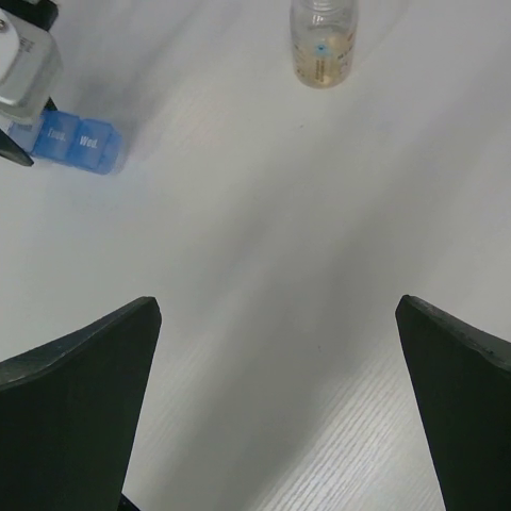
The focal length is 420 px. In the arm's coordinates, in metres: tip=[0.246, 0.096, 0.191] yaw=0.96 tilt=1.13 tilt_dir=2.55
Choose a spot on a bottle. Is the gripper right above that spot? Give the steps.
Bottle: at (322, 23)
Spot straight below the gripper: (294, 333)
Error right in the picture ≈ 0.026 m
Error up in the picture ≈ 0.209 m
Picture right, in the arm's axes = (cos(yaw), sin(yaw)) = (cos(0.96), sin(0.96)) = (0.574, 0.819)
Picture up, in the arm's axes = (-sin(yaw), cos(yaw)) = (-0.819, 0.574)
Move = error right · picture right + error up · picture up = 0.026 · (0.574, 0.819) + 0.209 · (-0.819, 0.574) = (-0.156, 0.141) m
Target = tip + move = (0.246, 0.096) + (-0.156, 0.141) = (0.090, 0.237) m
Length of the move = √((-0.156)² + 0.141²) = 0.210 m
Lined up (within 0.02 m)? 0.210 ≥ 0.02, so no
